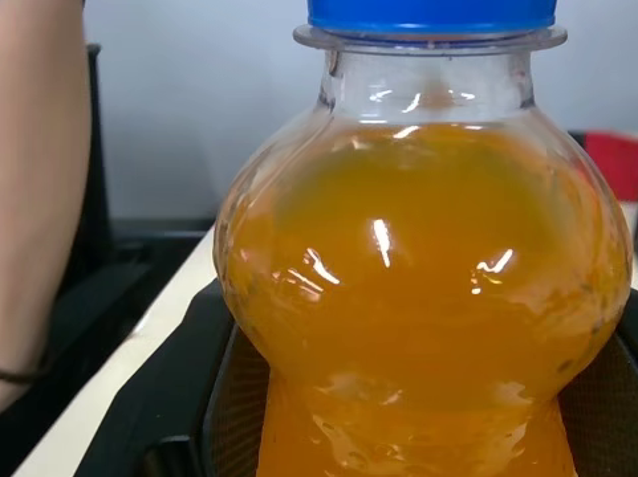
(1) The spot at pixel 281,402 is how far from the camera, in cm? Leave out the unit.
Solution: 8
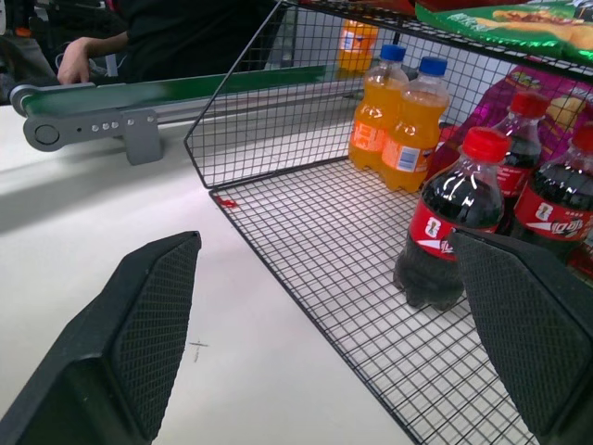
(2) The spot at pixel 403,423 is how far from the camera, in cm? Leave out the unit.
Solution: 23
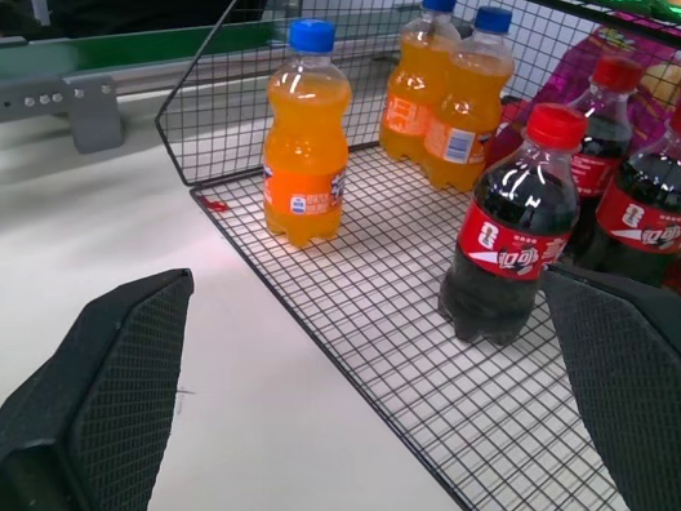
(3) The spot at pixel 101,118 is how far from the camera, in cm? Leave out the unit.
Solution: 45
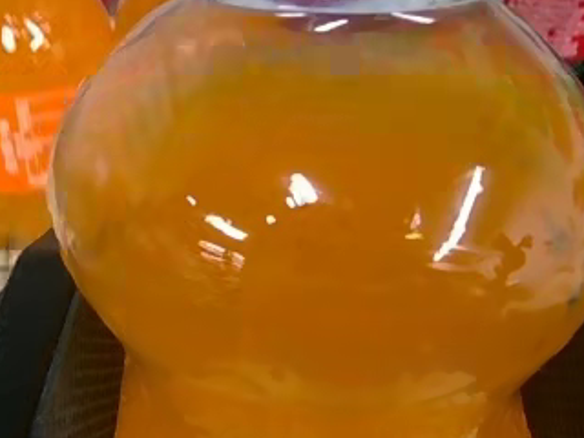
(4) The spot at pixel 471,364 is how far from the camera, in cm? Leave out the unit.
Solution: 7
